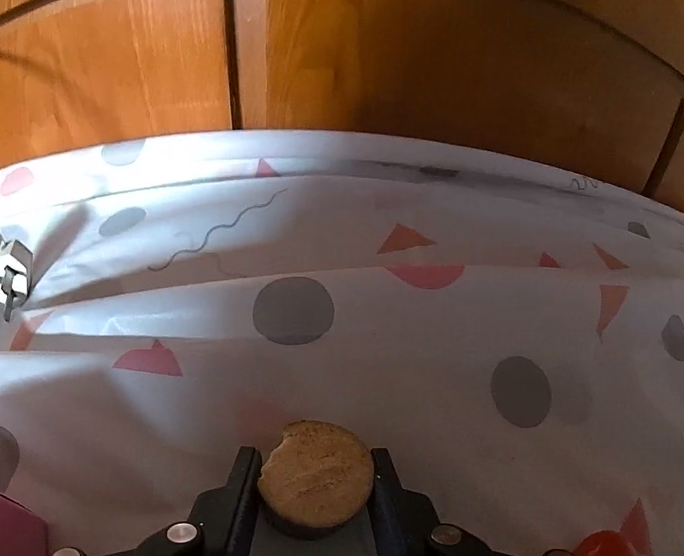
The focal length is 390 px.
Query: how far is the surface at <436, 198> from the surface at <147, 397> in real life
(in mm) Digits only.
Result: 198
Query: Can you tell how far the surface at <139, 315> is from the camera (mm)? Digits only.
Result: 144
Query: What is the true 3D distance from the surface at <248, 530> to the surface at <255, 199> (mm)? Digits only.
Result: 181
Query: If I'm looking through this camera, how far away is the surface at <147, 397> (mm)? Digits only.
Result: 119
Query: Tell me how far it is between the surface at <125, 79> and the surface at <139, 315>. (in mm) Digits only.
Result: 189
